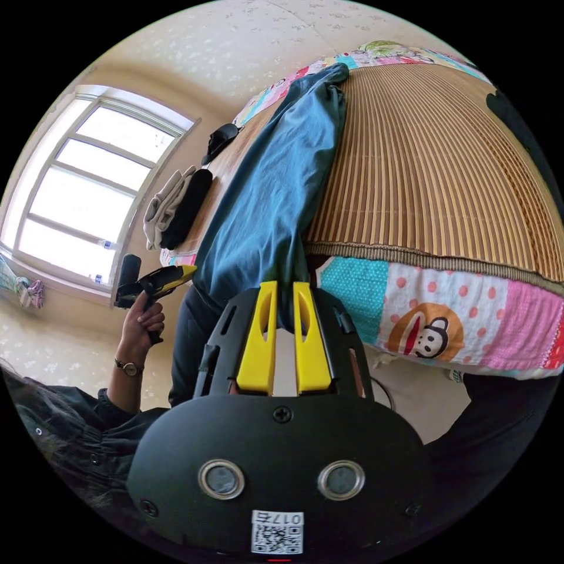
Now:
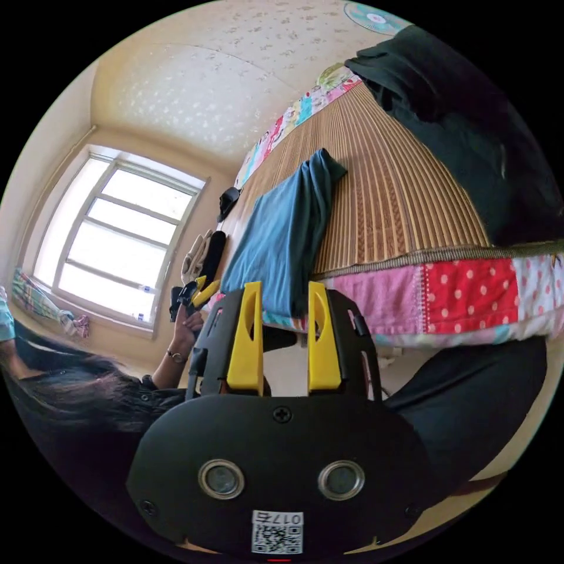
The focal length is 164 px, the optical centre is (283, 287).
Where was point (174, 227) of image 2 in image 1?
[147, 170]
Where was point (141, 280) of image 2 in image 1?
[102, 234]
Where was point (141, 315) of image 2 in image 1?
[99, 276]
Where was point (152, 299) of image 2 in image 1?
[112, 257]
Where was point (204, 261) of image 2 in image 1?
[177, 207]
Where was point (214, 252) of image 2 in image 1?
[193, 195]
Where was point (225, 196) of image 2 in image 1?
[218, 133]
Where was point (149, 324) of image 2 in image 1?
[107, 287]
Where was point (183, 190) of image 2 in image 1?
[167, 130]
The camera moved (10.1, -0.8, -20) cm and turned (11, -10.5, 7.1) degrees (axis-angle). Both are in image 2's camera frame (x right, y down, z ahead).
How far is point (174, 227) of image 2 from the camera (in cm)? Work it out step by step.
Same point in image 1: (147, 170)
Lens distortion: too large to triangulate
Depth by eye ≈ 148.4 cm
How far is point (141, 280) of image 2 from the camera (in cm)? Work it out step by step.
Same point in image 1: (102, 234)
Lens distortion: too large to triangulate
Depth by eye ≈ 127.2 cm
